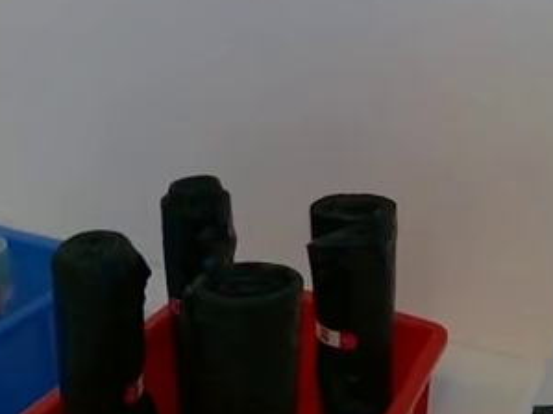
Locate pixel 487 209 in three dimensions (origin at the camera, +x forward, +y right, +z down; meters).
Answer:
(0.510, 0.151, 0.002)

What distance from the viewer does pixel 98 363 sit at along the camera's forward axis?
0.34 m

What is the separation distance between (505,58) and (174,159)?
29.2 cm

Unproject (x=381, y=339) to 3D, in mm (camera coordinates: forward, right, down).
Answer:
(406, 60, 74)

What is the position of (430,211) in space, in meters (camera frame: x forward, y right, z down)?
(0.532, 0.114, 0.003)

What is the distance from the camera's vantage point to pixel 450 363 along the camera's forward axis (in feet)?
1.76

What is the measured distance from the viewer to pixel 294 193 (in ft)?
1.91

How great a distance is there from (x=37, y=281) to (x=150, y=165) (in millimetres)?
138

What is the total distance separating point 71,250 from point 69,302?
0.078 ft

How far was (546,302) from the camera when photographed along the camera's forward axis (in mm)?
512

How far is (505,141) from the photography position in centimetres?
48.5

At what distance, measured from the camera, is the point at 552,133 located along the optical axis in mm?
468

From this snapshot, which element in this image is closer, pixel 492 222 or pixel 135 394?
pixel 135 394

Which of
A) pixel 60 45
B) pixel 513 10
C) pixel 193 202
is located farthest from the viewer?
pixel 60 45

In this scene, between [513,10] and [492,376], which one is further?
[492,376]

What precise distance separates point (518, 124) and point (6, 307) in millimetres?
378

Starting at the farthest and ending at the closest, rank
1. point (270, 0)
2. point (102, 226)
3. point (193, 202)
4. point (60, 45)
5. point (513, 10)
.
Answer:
point (102, 226) → point (60, 45) → point (270, 0) → point (513, 10) → point (193, 202)

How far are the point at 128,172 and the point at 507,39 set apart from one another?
1.148 feet

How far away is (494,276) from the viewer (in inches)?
20.69

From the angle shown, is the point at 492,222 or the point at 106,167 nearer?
the point at 492,222

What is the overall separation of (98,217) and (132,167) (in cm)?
7.0

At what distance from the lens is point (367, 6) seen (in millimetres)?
501

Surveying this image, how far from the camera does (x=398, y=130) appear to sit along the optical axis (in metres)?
0.52
